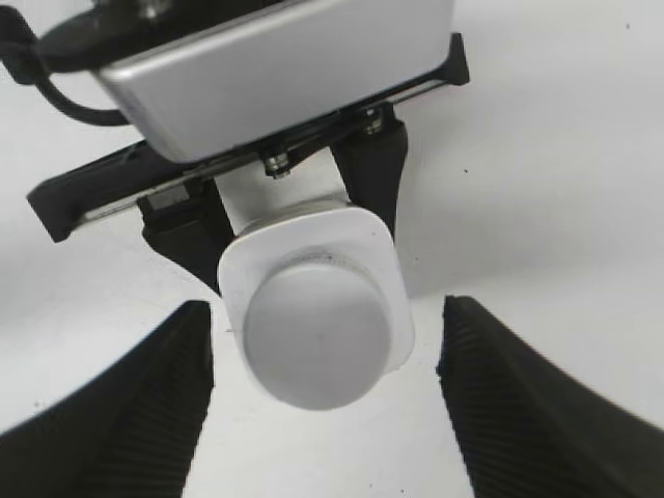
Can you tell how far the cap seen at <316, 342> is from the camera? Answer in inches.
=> 5.2 inches.
